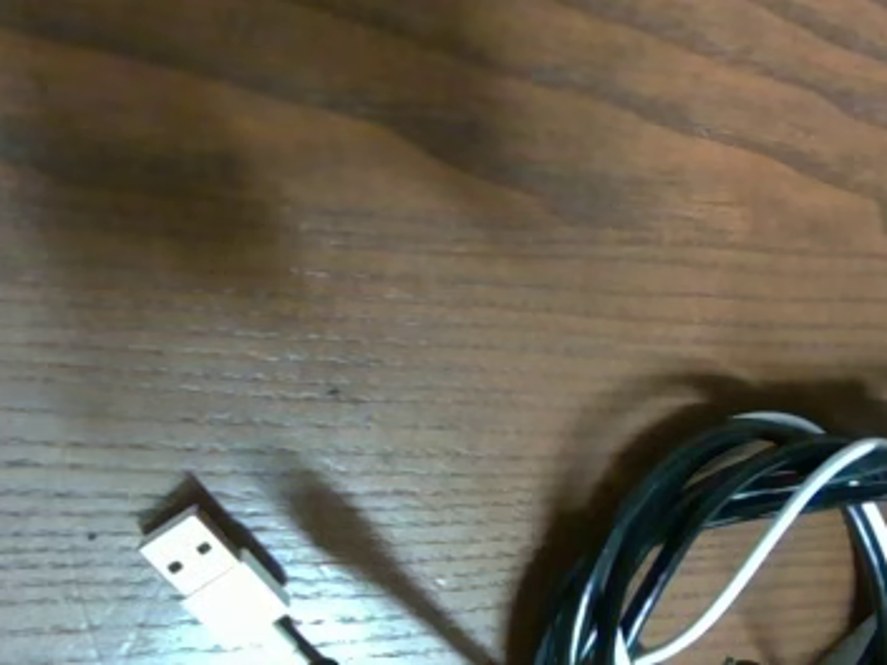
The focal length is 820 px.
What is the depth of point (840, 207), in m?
0.18
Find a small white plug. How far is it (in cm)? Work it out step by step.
Position in the image: (238, 598)
Edges: (163, 525), (274, 635)
Apparent size = √((274 - 163)² + (635 - 525)²) = 156 px
Real size ≈ 3.0 cm
Depth = focal length × real size / apparent size = 820 × 3.0 / 156 = 15.8 cm
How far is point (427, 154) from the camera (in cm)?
14.5
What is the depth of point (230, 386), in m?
0.14
